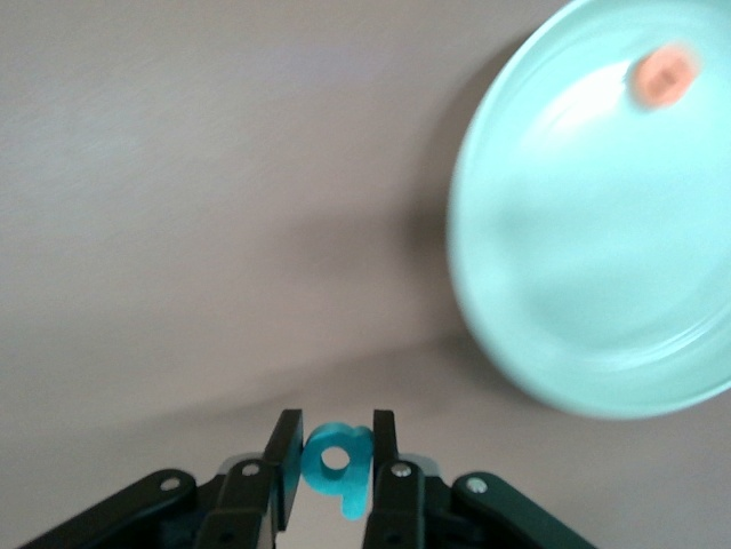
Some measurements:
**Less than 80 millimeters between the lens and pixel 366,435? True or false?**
False.

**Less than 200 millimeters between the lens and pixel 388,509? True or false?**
True.

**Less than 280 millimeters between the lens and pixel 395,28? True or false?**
True.

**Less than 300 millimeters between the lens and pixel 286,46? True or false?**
True.

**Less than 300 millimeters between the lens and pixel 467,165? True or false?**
True.

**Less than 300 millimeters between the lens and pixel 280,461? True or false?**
True.

